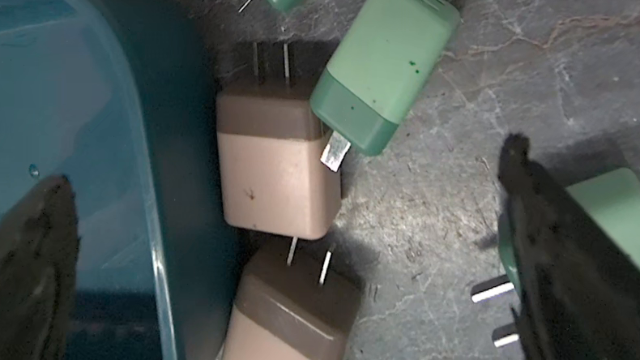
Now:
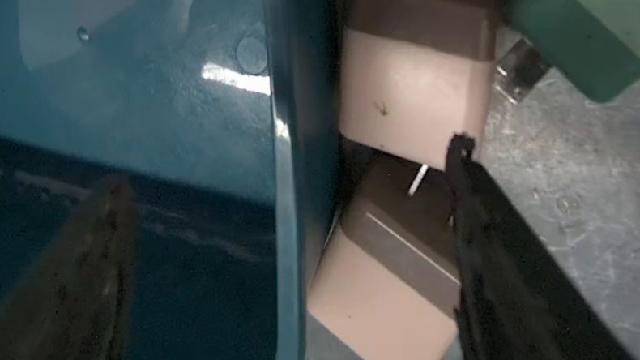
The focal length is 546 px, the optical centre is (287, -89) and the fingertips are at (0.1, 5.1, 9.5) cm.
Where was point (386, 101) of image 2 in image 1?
[252, 188]
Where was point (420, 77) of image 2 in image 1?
[272, 162]
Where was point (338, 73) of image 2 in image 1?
[219, 172]
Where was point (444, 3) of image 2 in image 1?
[278, 101]
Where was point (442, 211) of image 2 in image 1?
[315, 272]
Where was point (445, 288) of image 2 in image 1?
[315, 342]
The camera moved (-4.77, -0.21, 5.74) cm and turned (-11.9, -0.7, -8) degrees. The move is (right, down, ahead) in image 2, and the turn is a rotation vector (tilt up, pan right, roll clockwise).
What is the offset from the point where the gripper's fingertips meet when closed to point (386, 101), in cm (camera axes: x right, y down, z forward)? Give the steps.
Match in image 1: (252, 188)
Lens distortion: small
Without the rotation = (252, 188) rotated by (11.9, 0.7, 8) degrees = (233, 51)
Disparity in x = 233 - 386 = -153 px
Pixels from centre = 233 - 287 = -54 px
Depth = (focal length · move right - pixels from centre · move ahead) / disparity = (546 · (-4.77) - (-54) · 5.74) / (-153) = (-2604.42 - (-309.96)) / (-153) = -2294.46 / (-153) = 15.0 cm
Right of the camera ≈ 2.7 cm
Down from the camera ≈ 4.9 cm
From the fingertips = (right, down, depth) - fingertips = (2.7, 4.9, 15.0) - (0.1, 5.1, 9.5) = (2.6, -0.2, 5.5) cm
Between the fingers? no
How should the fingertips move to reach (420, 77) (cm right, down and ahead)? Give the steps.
Match in image 1: (272, 162)
Lens distortion: small
Without the rotation = (272, 162) rotated by (11.9, 0.7, 8) degrees = (255, 32)
Disparity in x = 255 - 420 = -165 px
Pixels from centre = 255 - 287 = -32 px
Depth = (focal length · move right - pixels from centre · move ahead) / disparity = (546 · (-4.77) - (-32) · 5.74) / (-165) = (-2604.42 - (-183.68)) / (-165) = -2420.74 / (-165) = 14.7 cm
Right of the camera ≈ 3.6 cm
Down from the camera ≈ 4.2 cm
From the fingertips = (right, down, depth) - fingertips = (3.6, 4.2, 14.7) - (0.1, 5.1, 9.5) = (3.5, -0.9, 5.2) cm
Between the fingers? no
